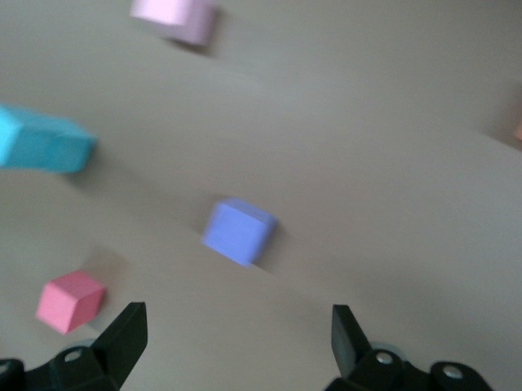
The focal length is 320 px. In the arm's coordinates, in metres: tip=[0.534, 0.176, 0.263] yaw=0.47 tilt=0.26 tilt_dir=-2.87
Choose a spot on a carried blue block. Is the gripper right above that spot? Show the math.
Carried blue block: at (37, 140)
Where the gripper would land: (304, 227)
Gap right in the image ≈ -0.351 m
Gap up in the image ≈ 0.124 m
Image right, in the arm's axes = (cos(yaw), sin(yaw)) = (cos(0.47), sin(0.47)) = (0.892, 0.453)
Image up, in the arm's axes = (-sin(yaw), cos(yaw)) = (-0.453, 0.892)
Move = gap right · image right + gap up · image up = -0.351 · (0.892, 0.453) + 0.124 · (-0.453, 0.892) = (-0.369, -0.048) m
Target = tip + move = (0.534, 0.176) + (-0.369, -0.048) = (0.165, 0.128) m
Length of the move = √((-0.369)² + (-0.048)²) = 0.372 m
Lined up (within 0.02 m)? 0.372 ≥ 0.02, so no
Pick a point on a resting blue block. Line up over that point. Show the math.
Resting blue block: at (240, 227)
Where the gripper would land: (304, 227)
Gap right in the image ≈ -0.072 m
Gap up in the image ≈ 0.007 m
Image right, in the arm's axes = (cos(yaw), sin(yaw)) = (cos(0.47), sin(0.47)) = (0.892, 0.453)
Image up, in the arm's axes = (-sin(yaw), cos(yaw)) = (-0.453, 0.892)
Move = gap right · image right + gap up · image up = -0.072 · (0.892, 0.453) + 0.007 · (-0.453, 0.892) = (-0.067, -0.026) m
Target = tip + move = (0.534, 0.176) + (-0.067, -0.026) = (0.467, 0.150) m
Length of the move = √((-0.067)² + (-0.026)²) = 0.072 m
Lined up already (within 0.02 m)? 0.072 ≥ 0.02, so no
